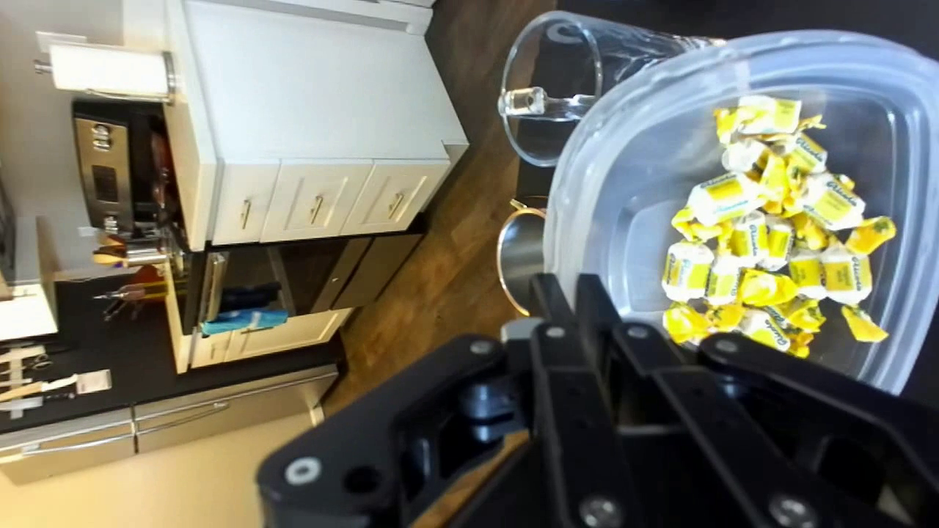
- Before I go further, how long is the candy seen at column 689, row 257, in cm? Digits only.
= 2.0
